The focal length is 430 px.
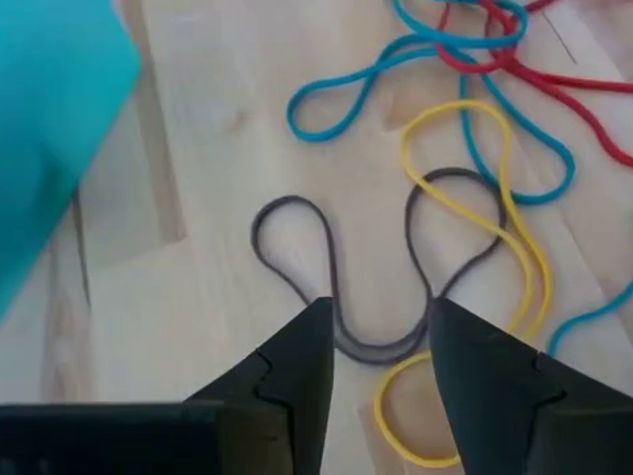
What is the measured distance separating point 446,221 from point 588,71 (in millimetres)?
81

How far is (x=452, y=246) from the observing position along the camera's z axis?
0.474 feet

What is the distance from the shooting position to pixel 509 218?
14.3cm

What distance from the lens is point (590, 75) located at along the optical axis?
0.154 metres

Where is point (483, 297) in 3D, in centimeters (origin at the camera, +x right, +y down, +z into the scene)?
(5.5, 2.0, 13.6)

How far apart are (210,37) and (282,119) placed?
63 mm

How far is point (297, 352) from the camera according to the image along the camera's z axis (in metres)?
0.074

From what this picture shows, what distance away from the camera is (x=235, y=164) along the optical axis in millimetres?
176

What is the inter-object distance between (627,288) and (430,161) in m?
0.077

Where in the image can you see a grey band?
(367, 346)

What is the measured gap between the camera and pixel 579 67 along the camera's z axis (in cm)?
15.6

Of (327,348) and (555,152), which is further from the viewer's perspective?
(555,152)

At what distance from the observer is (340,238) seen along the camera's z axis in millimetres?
155

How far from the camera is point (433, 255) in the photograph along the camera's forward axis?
0.476 feet

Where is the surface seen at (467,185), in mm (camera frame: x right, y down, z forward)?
(54, -19, 151)

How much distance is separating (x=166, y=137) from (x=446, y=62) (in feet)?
0.396

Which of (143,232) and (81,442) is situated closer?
(81,442)

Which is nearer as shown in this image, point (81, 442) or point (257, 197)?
point (81, 442)
